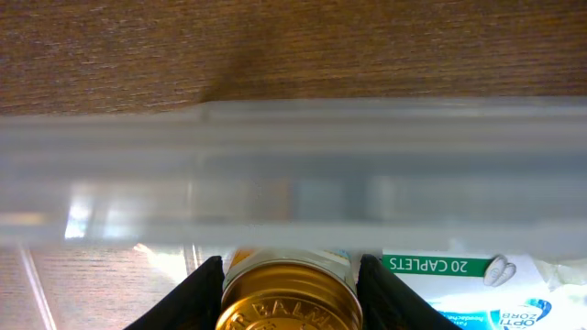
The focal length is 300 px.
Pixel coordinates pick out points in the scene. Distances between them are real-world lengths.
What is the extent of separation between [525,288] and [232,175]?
13.6 centimetres

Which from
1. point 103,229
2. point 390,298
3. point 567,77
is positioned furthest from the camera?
point 103,229

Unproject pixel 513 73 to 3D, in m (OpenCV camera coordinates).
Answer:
(0.079, -0.034, 0.107)

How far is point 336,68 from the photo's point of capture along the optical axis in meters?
0.111

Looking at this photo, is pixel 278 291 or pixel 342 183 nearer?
pixel 278 291

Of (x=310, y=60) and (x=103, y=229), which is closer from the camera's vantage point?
(x=310, y=60)

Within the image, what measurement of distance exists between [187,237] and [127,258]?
0.034 m

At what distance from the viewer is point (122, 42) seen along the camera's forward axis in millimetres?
113

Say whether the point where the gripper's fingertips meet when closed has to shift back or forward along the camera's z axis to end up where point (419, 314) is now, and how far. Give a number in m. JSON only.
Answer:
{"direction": "back", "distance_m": 0.036}

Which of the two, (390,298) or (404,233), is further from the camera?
(404,233)

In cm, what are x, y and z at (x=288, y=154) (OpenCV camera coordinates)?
(-0.3, -0.5, 12.3)

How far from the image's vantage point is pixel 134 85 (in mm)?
118

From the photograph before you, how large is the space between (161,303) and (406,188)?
0.099 m

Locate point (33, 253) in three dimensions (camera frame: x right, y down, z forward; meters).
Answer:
(-0.130, 0.044, 0.146)

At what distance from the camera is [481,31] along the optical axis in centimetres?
10.4

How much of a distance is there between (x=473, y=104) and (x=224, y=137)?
0.098 m

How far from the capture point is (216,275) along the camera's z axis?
0.281 ft

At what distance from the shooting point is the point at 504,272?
0.412 feet

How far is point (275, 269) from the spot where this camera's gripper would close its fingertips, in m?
0.019

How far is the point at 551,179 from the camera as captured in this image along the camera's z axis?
119 millimetres

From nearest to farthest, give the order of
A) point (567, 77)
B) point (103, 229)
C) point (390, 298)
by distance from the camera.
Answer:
1. point (390, 298)
2. point (567, 77)
3. point (103, 229)

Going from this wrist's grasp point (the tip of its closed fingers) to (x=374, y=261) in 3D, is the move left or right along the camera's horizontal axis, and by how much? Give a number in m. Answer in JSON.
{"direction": "right", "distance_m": 0.024}

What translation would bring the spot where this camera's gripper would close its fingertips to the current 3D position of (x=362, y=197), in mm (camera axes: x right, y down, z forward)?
(29, -20, 32)

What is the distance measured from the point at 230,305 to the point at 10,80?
5.14 inches

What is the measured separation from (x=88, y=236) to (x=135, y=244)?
0.023 metres

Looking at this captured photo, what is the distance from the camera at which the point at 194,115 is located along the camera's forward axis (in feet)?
0.393

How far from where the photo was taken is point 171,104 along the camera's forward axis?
0.391ft
